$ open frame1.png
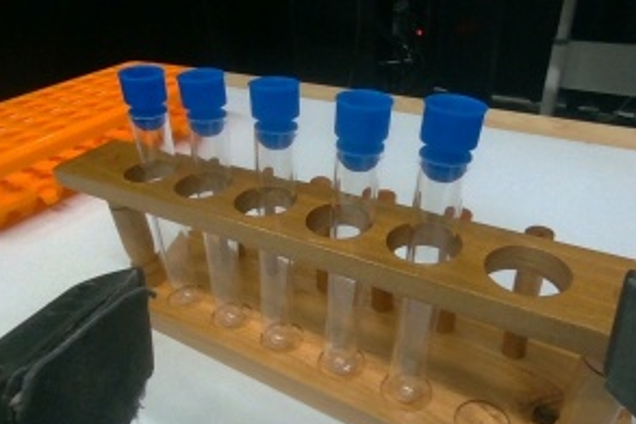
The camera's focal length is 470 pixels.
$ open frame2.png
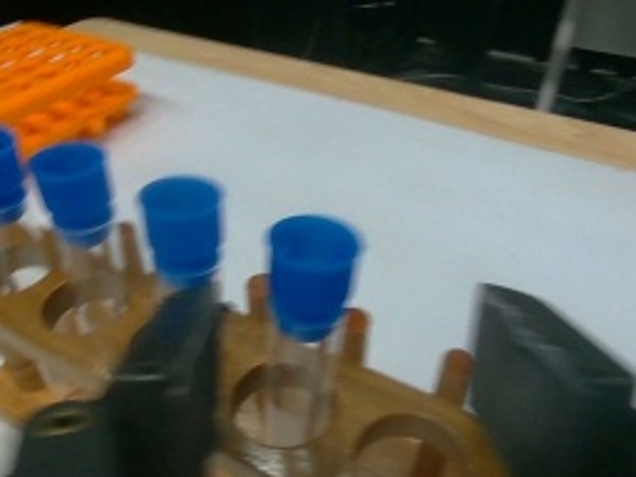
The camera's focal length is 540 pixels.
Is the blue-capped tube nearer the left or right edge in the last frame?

left

